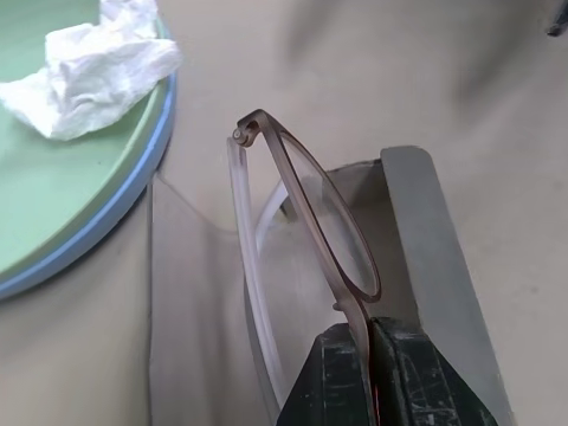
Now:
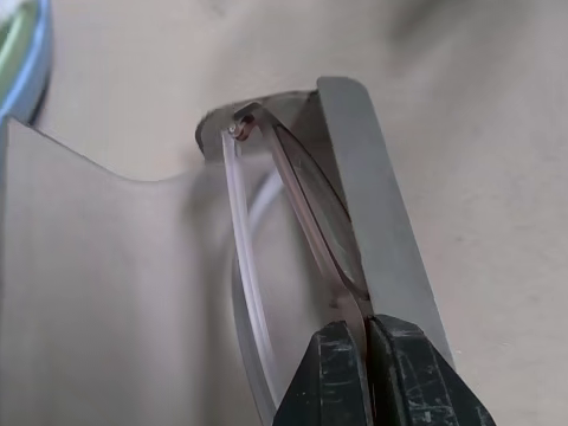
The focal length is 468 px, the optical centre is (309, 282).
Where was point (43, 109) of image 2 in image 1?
[163, 165]
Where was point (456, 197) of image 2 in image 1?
[527, 251]
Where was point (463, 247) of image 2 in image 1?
[532, 299]
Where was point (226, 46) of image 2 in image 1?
[320, 111]
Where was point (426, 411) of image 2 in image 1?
on the gripper
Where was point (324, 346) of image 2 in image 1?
on the gripper
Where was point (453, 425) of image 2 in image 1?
on the gripper
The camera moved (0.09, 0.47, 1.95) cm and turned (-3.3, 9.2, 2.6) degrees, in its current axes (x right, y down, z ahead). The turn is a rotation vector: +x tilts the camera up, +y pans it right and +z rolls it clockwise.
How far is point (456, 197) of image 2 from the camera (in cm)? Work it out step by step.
Match in image 1: (527, 251)
Lens distortion: small
With the camera's turn undone = (527, 251) rotated by (3.3, -9.2, -2.6) degrees = (440, 219)
Disparity in y = 219 - 197 = 22 px
Pixels from centre = 219 - 282 = -63 px
Depth = (focal length * move down - pixels from centre * move ahead) / disparity = (468 * 0.47 - (-63) * 1.95) / 22 = (219.96 - (-122.85)) / 22 = 342.81 / 22 = 15.6 cm
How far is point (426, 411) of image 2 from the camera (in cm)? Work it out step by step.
Match in image 1: it moves with the camera, so can't triangulate
Depth by eye ≈ 6.8 cm
